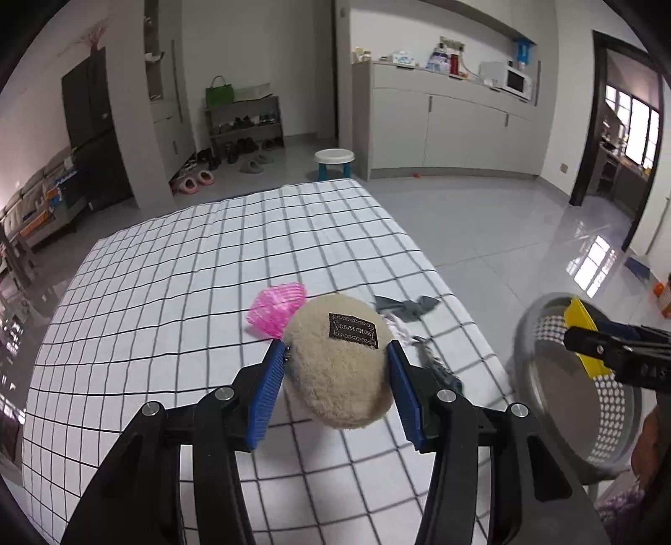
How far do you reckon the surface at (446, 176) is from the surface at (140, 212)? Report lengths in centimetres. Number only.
249.0
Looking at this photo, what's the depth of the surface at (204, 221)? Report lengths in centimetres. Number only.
44.9
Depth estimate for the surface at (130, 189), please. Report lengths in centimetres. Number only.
188.1
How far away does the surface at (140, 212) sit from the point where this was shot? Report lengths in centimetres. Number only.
161.9
